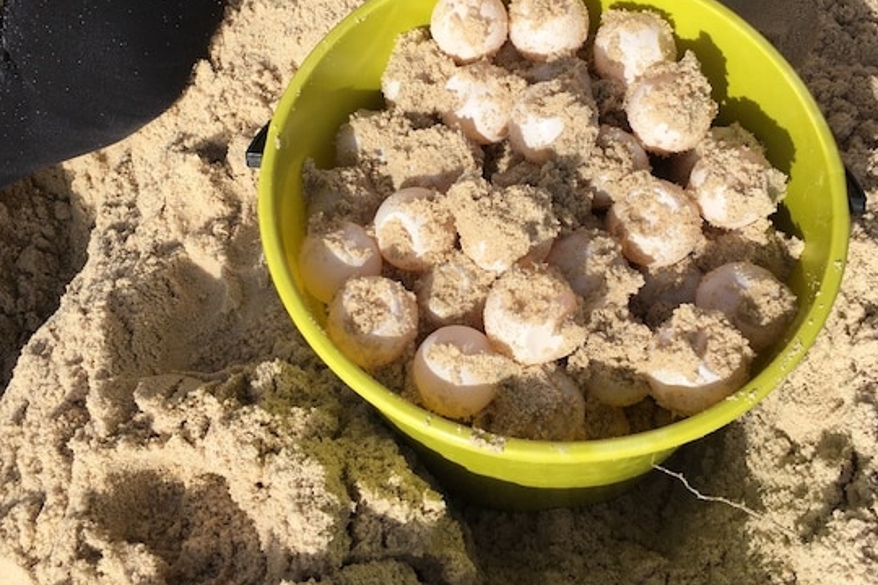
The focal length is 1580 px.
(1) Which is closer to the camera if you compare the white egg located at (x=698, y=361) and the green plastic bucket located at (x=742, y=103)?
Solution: white egg
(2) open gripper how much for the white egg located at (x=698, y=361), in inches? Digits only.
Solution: 1.9
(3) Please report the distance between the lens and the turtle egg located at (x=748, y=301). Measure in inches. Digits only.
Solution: 30.7
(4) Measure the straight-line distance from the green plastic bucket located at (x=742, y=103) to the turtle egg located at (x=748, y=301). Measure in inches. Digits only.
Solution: 5.4
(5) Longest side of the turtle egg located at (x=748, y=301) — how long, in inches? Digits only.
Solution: 1.9
